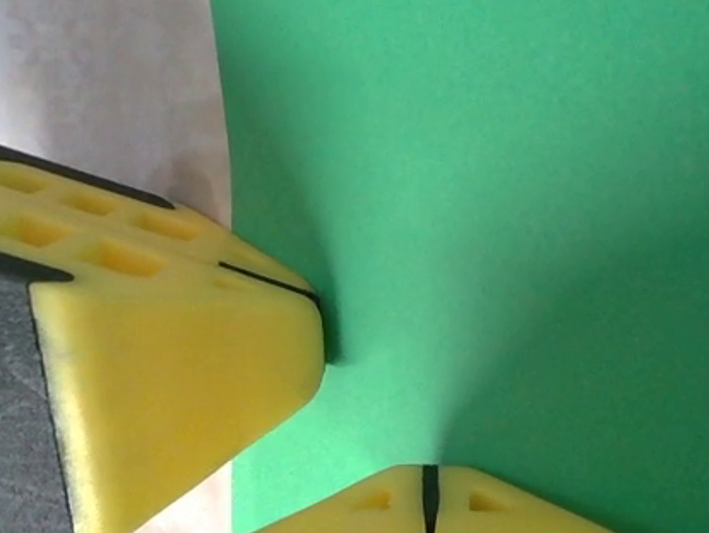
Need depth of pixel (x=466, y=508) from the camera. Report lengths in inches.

Approximately 3.1 inches.

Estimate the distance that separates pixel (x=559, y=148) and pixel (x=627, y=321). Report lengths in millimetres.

I'd say 20 millimetres.

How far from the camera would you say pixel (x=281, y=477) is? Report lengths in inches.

The depth is 5.0 inches.

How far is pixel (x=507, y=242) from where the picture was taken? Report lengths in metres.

0.078 metres from the camera.

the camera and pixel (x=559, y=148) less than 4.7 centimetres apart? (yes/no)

no

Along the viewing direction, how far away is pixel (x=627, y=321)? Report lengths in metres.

That's 0.069 metres.

